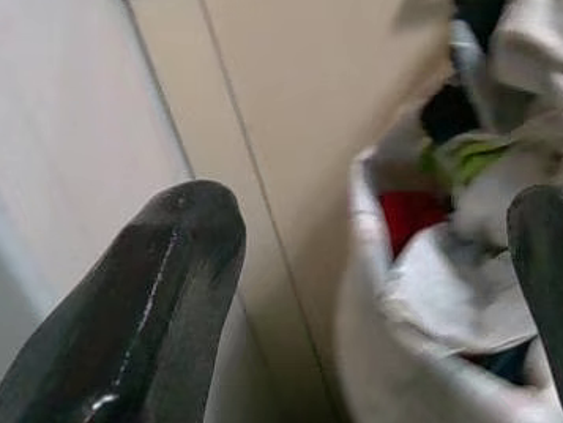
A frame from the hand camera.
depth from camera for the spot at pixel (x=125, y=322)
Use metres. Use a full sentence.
The spot at pixel (x=125, y=322) sits 0.067 metres from the camera.
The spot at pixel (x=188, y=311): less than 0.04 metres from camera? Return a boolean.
false
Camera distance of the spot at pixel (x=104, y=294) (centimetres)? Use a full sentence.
The range from the camera to the spot at pixel (x=104, y=294) is 7.1 centimetres.
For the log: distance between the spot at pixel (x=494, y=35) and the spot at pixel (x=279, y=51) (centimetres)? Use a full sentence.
From the spot at pixel (x=494, y=35) to the spot at pixel (x=279, y=51) it is 26.1 centimetres.
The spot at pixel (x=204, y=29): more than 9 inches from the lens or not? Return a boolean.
true
